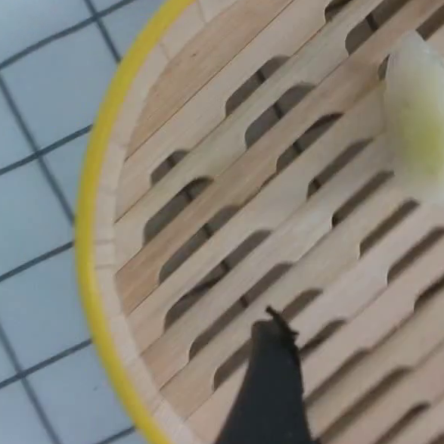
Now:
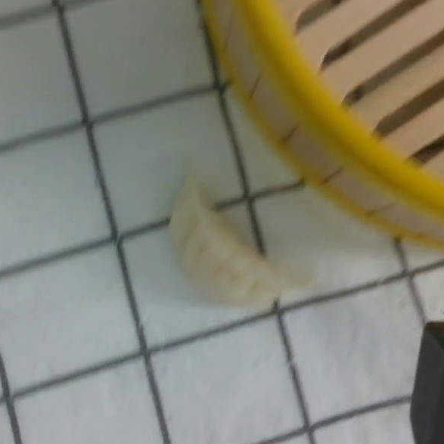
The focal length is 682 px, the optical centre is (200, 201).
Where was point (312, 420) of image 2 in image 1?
out of view
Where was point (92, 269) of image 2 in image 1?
out of view
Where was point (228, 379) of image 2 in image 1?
out of view
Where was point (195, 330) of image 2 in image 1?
out of view
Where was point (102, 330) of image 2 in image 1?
out of view
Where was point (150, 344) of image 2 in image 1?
out of view
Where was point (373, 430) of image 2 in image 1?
out of view
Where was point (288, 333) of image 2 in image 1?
out of view
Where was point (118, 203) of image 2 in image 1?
out of view
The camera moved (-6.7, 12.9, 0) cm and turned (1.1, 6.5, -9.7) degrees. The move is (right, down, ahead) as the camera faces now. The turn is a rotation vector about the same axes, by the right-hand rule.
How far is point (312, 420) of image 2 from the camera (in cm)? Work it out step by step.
Match in image 1: out of view, so can't triangulate
Estimated depth ≈ 23.7 cm
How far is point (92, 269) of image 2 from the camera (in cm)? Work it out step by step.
Match in image 1: out of view, so can't triangulate
Estimated depth ≈ 23.5 cm
